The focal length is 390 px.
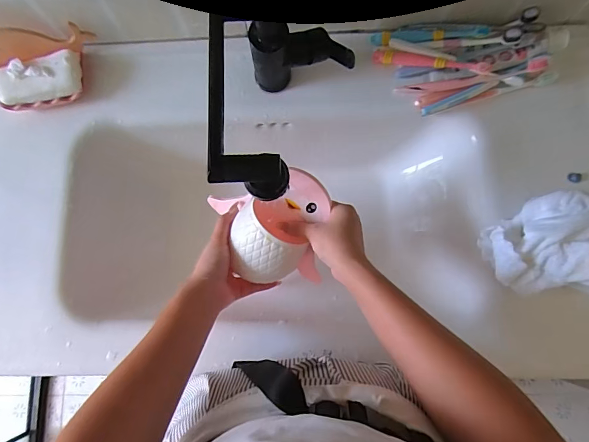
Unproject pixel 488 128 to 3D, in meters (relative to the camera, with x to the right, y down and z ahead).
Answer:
(0.269, -0.129, 0.554)

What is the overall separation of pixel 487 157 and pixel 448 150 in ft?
0.171

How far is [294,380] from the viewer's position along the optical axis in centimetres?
34.5

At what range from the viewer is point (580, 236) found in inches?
17.73

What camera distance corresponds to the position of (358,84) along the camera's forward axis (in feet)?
1.842

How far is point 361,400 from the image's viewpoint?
0.345m

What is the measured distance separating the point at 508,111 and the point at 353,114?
0.692 feet

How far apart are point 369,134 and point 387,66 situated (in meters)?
0.099

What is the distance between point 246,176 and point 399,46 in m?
0.316

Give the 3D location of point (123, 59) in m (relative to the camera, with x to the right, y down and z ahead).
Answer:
(-0.249, -0.234, 0.554)

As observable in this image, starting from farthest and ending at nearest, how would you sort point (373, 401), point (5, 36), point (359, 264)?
1. point (5, 36)
2. point (359, 264)
3. point (373, 401)

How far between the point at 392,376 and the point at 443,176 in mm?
309

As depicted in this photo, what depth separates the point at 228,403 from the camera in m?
0.372

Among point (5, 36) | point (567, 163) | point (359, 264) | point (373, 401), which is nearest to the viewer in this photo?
point (373, 401)

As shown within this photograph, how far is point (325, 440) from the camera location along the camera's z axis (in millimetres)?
278

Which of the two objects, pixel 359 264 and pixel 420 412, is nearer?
pixel 420 412

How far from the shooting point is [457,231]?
56.3cm

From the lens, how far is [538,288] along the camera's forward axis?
474mm

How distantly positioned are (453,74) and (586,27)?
202 millimetres

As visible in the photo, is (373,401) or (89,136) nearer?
(373,401)

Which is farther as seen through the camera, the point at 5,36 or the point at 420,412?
the point at 5,36

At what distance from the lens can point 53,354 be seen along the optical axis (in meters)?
0.498

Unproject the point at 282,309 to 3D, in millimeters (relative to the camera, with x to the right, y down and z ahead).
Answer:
(-17, 119, 525)
